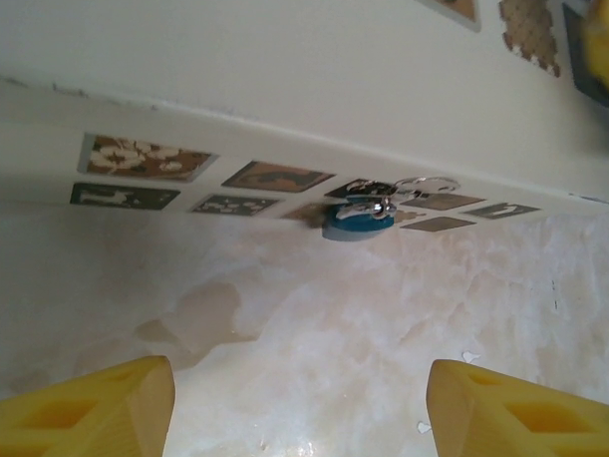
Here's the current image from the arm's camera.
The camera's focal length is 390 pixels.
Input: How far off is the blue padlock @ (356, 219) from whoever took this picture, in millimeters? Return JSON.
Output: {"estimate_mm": 150}
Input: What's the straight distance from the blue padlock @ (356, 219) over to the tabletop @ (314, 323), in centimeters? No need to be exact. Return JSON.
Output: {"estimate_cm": 5}
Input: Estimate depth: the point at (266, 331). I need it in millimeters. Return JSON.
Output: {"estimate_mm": 157}
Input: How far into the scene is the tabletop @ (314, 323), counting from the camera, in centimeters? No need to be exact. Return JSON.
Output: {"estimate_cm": 17}
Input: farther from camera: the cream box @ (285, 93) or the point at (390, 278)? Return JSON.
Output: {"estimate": "point at (390, 278)"}
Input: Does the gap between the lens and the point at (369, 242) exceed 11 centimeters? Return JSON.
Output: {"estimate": true}
